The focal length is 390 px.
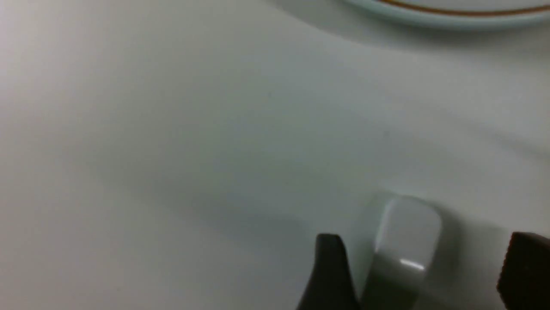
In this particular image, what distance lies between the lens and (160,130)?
0.451 feet

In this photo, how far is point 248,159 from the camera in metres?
0.14

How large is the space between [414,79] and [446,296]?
0.07 m

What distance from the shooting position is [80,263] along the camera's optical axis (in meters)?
0.14

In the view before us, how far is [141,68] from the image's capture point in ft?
0.45

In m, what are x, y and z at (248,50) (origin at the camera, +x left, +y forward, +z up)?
(0.012, 0.133, 0.038)

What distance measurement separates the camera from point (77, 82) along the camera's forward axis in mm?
139

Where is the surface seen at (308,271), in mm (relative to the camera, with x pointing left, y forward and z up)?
(-9, 137, -38)

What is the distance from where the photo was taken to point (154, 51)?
136 mm

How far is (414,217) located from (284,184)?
0.05 metres

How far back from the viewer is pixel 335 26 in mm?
130

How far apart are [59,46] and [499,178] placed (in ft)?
0.52

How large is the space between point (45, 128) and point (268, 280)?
9.7 centimetres

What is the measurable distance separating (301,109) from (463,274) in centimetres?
7.8

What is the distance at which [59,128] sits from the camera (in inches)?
5.54

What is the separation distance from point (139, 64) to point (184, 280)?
7.8 centimetres

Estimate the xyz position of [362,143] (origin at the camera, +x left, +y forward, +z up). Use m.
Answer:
(-0.027, 0.132, 0.006)

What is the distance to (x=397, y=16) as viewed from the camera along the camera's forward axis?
0.389 feet
